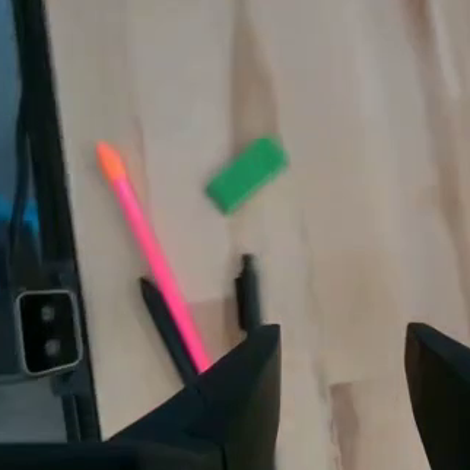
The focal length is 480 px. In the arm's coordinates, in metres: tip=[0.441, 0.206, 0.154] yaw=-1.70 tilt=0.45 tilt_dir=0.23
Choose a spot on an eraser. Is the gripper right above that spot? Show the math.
Eraser: pixel (247, 172)
Going straight down, the gripper lands at: (371, 312)
Gap right in the image ≈ -0.070 m
Gap up in the image ≈ 0.078 m
Image right, in the arm's axes = (cos(yaw), sin(yaw)) = (cos(-1.70), sin(-1.70)) = (-0.129, -0.992)
Image up, in the arm's axes = (-sin(yaw), cos(yaw)) = (0.992, -0.129)
Move = gap right * image right + gap up * image up = -0.070 * (-0.129, -0.992) + 0.078 * (0.992, -0.129) = (0.086, 0.059) m
Goal = tip + move = (0.441, 0.206) + (0.086, 0.059) = (0.527, 0.265) m
Length of the move = sqrt(0.086^2 + 0.059^2) = 0.104 m
Lined up (within 0.02 m)? 0.104 >= 0.02, so no
